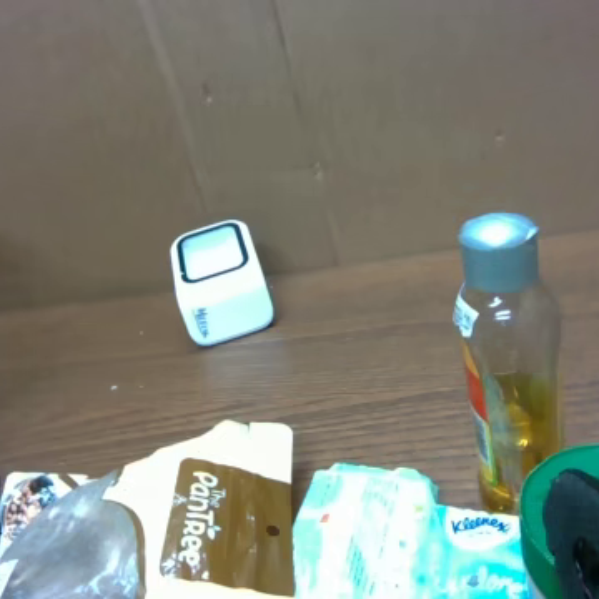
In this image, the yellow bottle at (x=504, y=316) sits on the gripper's right.
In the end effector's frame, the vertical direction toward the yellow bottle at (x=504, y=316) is down.
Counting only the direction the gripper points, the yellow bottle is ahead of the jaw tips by 13.3 centimeters.
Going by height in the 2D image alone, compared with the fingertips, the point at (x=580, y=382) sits higher.
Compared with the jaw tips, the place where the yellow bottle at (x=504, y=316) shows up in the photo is higher.
